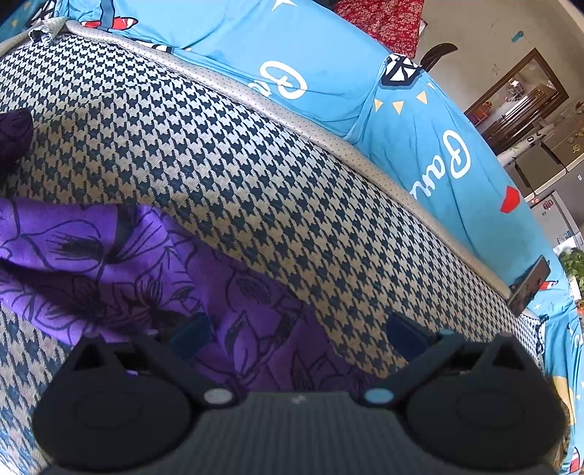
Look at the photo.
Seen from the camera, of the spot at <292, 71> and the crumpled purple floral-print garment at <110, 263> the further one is the spot at <292, 71>.
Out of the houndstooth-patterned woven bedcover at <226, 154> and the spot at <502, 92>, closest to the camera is the houndstooth-patterned woven bedcover at <226, 154>.
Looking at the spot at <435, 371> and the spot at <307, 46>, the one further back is the spot at <307, 46>.
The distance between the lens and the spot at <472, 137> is 36.1 centimetres.
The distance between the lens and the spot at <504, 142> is 285.7 centimetres.
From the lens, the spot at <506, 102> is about 300.3 centimetres away.
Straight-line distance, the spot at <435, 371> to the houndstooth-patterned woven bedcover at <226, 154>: 28.6 centimetres.
